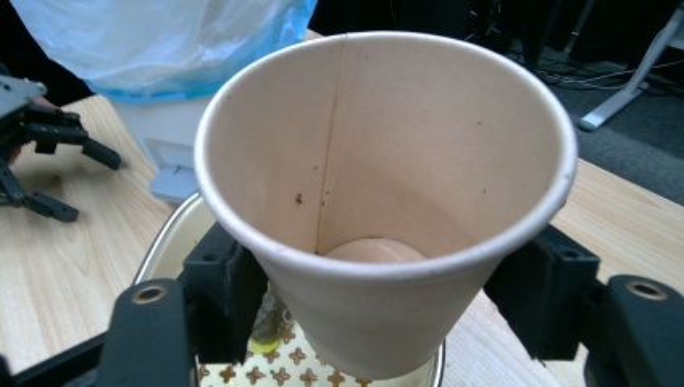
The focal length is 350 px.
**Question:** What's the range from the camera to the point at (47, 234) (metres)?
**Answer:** 0.348

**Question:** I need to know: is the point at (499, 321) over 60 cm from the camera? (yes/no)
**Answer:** no

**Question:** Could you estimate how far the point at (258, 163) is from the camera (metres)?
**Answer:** 0.089

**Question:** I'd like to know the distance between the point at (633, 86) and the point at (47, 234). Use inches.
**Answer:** 81.5

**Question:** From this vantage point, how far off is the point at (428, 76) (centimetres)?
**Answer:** 9.2

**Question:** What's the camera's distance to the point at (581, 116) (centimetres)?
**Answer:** 152.8

